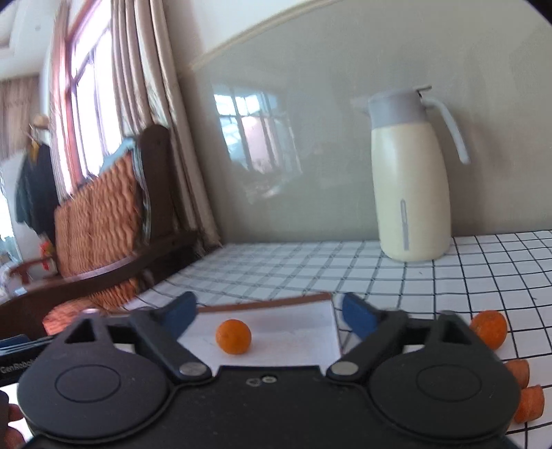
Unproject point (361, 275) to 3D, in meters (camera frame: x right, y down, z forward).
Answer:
(0.141, 0.062, 0.381)

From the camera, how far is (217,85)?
61.6 cm

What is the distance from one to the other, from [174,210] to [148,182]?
4.84 inches

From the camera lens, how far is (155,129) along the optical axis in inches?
25.48

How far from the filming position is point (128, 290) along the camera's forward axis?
671 millimetres

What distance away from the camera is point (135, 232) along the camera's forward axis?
643 mm

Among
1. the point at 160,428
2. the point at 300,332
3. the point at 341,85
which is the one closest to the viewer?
the point at 160,428

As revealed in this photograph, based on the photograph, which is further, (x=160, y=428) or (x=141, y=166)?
(x=141, y=166)

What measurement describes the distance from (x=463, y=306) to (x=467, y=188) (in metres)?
0.276

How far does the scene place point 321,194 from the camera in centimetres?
56.8

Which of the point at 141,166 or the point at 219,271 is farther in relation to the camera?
the point at 141,166

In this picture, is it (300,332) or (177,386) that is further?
(300,332)

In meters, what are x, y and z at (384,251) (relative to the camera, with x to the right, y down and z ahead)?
(0.198, 0.027, 0.419)

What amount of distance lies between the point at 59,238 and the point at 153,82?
146.4 cm

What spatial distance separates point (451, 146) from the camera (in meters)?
0.380

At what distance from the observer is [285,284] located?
0.420 m

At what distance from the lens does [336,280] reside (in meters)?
0.390

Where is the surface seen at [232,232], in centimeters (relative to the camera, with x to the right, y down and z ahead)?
(-11.4, -0.8, 75.4)

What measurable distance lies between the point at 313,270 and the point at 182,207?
472mm

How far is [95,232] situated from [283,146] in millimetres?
798

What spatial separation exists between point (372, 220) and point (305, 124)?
256 millimetres

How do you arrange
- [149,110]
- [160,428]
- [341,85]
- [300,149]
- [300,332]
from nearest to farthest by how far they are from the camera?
[160,428] < [300,332] < [341,85] < [300,149] < [149,110]

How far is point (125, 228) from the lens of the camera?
26.38 inches
